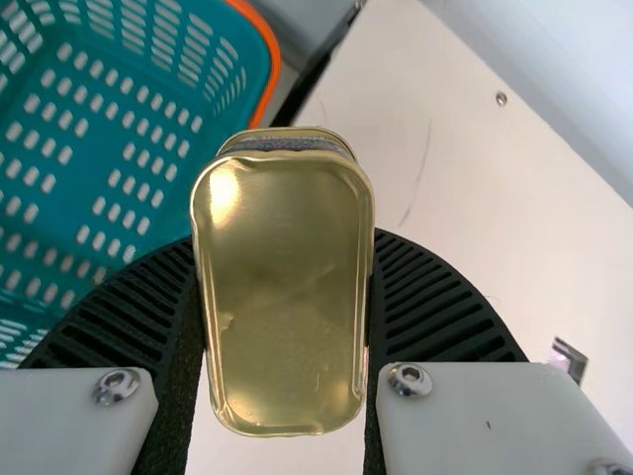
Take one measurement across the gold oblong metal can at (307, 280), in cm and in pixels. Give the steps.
Actual size ≈ 4.6 cm
Endpoints: (200, 284), (368, 279)
Size in the image = sqrt((368 - 200)^2 + (284 - 279)^2) = 168 px
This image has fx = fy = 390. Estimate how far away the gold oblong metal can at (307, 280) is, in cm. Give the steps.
Distance from the camera = focal length * actual size / size in the image = 390 * 4.6 / 168 = 10.7 cm
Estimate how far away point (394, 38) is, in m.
0.35
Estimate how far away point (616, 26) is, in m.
0.35
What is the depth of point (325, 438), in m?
0.31
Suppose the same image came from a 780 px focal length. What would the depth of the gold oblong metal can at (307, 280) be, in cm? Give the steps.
Distance from the camera = focal length * actual size / size in the image = 780 * 4.6 / 168 = 21.4 cm
